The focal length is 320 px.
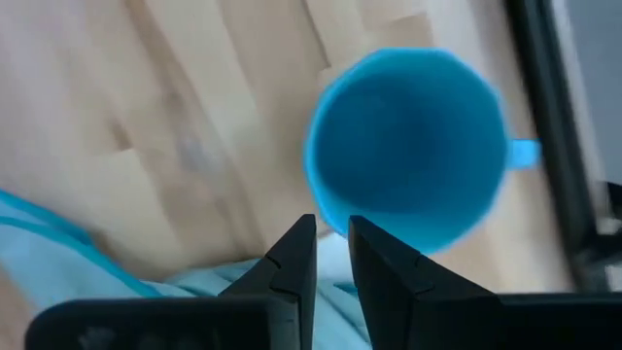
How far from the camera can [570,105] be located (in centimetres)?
24.1

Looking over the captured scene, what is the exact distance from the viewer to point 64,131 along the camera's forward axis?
0.211 m

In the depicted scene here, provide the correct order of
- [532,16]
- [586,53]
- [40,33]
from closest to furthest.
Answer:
[40,33] < [532,16] < [586,53]

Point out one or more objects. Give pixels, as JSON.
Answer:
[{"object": "handle", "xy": [524, 154]}]

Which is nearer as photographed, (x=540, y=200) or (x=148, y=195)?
(x=148, y=195)

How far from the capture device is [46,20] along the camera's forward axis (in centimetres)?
20.0

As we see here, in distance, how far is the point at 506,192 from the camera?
249 mm

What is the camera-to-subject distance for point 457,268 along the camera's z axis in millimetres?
254

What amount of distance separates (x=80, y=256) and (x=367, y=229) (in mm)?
205

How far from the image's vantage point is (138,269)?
229 mm

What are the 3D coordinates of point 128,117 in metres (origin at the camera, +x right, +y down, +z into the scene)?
(-0.123, -0.039, 0.214)

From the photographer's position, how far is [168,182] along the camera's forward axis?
0.730 feet

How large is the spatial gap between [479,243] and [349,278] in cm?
10.9

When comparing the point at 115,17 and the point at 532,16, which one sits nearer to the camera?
the point at 115,17

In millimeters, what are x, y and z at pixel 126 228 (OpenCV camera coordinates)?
(-130, 39, 224)

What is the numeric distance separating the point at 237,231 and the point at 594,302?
216mm

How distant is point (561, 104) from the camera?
0.238m

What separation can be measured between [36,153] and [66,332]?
23.8cm
